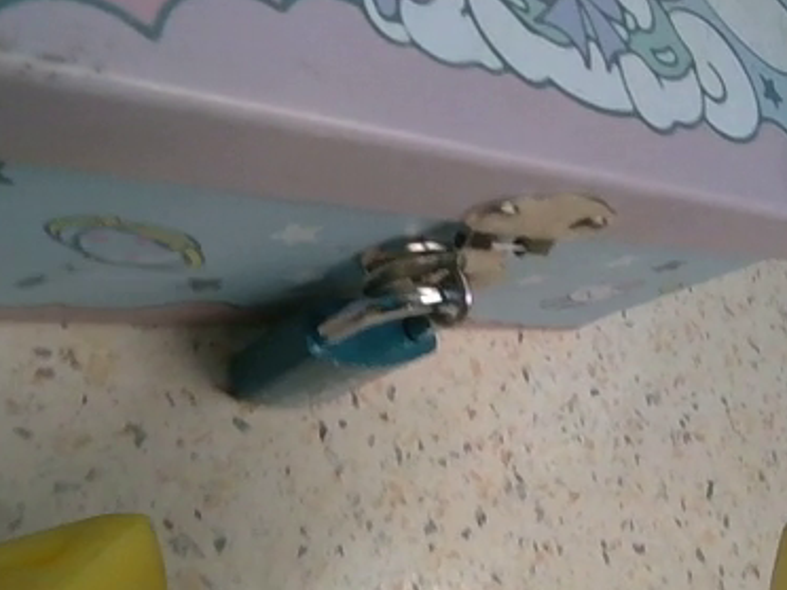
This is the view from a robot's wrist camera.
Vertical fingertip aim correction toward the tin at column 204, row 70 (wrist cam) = up
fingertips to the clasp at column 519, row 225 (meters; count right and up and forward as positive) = [0.006, 0.029, 0.029]
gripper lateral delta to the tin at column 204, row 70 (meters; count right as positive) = -0.021
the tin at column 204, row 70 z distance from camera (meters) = 0.066
